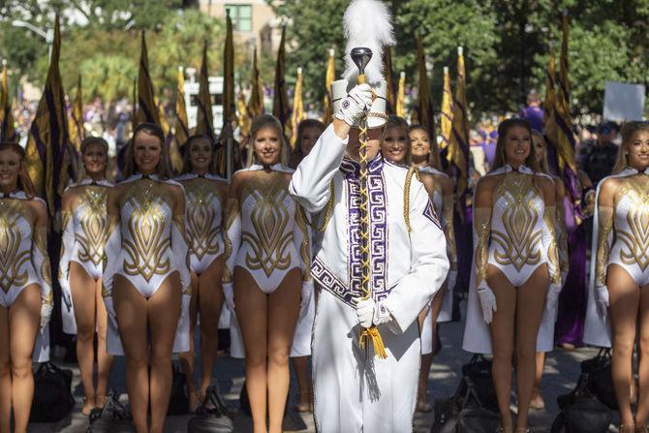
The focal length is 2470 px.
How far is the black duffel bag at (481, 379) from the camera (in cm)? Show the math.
Endpoints: (475, 354), (482, 406)
Physical size ≈ 36.1 cm
Apparent size = √((482 - 475)² + (406 - 354)²) = 52 px
Distance = focal length · physical size / apparent size = 2470 · 36.1 / 52 = 1714.8 cm
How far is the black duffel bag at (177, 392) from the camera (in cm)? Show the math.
Endpoints: (175, 363), (170, 415)
Physical size ≈ 36.8 cm
Apparent size = √((175 - 170)² + (415 - 363)²) = 52 px
Distance = focal length · physical size / apparent size = 2470 · 36.8 / 52 = 1748.0 cm
